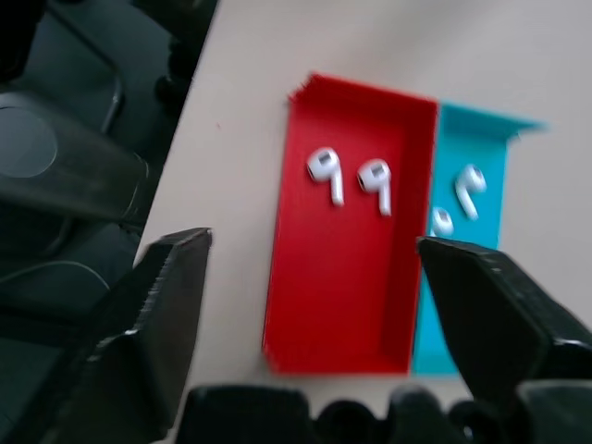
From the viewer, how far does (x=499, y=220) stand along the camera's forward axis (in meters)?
0.235

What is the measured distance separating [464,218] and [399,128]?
7.1 centimetres

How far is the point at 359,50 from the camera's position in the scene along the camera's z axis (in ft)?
0.721

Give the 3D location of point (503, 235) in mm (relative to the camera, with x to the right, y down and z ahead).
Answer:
(139, 9, 238)

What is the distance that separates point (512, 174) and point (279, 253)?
0.165 m

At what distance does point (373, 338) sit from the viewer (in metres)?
0.212

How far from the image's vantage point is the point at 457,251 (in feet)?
0.271

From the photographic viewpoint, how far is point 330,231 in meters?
0.209

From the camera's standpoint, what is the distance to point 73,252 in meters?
0.851

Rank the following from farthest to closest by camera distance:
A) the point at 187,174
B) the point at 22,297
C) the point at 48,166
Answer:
the point at 22,297 → the point at 48,166 → the point at 187,174

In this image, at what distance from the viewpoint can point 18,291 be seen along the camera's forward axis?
0.828 m

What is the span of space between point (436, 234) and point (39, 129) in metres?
0.300

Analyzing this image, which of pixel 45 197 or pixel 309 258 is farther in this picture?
pixel 45 197

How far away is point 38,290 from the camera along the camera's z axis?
836 millimetres

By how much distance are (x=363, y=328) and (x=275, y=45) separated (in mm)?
170

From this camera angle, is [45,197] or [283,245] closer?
[283,245]

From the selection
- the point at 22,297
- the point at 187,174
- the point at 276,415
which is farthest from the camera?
the point at 22,297

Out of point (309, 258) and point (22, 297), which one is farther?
point (22, 297)

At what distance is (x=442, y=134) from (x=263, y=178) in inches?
4.55

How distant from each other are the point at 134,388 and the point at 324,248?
6.04 inches

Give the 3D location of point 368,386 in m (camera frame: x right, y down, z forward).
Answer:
(0.046, 0.097, 0.215)

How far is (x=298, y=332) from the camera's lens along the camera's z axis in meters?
0.203

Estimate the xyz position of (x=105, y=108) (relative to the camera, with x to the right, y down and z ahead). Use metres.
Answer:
(-0.449, -0.274, 0.883)
